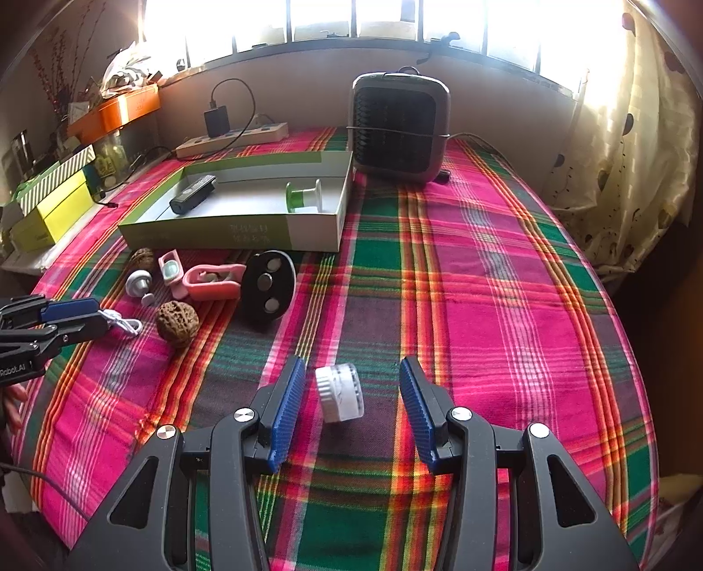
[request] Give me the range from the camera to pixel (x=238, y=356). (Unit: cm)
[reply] 15.0 centimetres
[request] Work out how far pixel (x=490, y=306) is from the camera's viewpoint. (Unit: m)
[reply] 0.174 metres
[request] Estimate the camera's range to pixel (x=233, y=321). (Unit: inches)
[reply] 6.6 inches
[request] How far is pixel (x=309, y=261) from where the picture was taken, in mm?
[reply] 206 millimetres
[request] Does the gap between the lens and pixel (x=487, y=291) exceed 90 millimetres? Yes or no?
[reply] Yes
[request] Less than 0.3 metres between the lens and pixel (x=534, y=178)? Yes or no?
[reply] No
